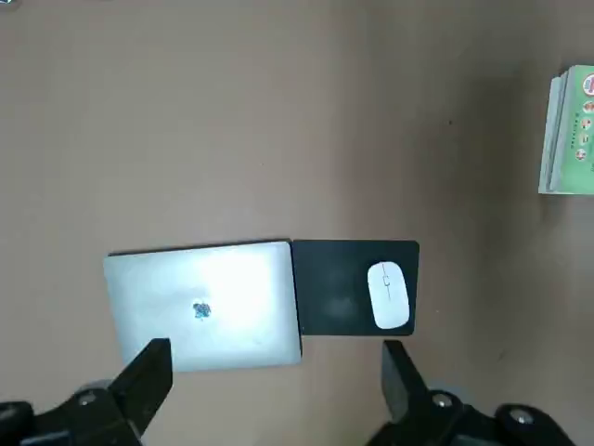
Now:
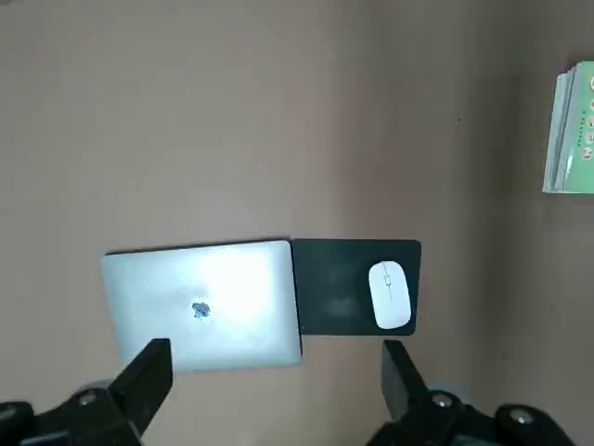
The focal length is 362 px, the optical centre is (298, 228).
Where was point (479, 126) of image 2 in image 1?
[475, 129]
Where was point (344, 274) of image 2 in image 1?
[344, 275]
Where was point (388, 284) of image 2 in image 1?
[387, 285]
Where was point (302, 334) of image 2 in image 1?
[302, 335]
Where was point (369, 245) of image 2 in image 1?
[368, 246]
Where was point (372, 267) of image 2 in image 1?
[371, 267]
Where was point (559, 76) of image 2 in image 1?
[553, 79]
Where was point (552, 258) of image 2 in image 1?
[549, 259]
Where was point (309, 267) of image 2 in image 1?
[309, 267]
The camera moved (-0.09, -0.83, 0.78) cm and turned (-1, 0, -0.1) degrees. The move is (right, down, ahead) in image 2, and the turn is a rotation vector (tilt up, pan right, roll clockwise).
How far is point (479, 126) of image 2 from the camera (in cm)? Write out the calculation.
Match in image 1: (475, 129)
Lens distortion: small
Without the rotation = (475, 129) rotated by (1, 0, 0.1) degrees = (476, 122)
Disparity in y = 122 - 126 = -4 px, too small to triangulate
Depth by eye: about 53.4 cm
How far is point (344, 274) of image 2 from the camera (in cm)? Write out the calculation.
Match in image 1: (344, 275)
Lens distortion: small
Without the rotation = (344, 275) rotated by (1, 0, 0.1) degrees = (344, 269)
Disparity in y = 269 - 274 = -5 px, too small to triangulate
Depth by eye: about 57.6 cm
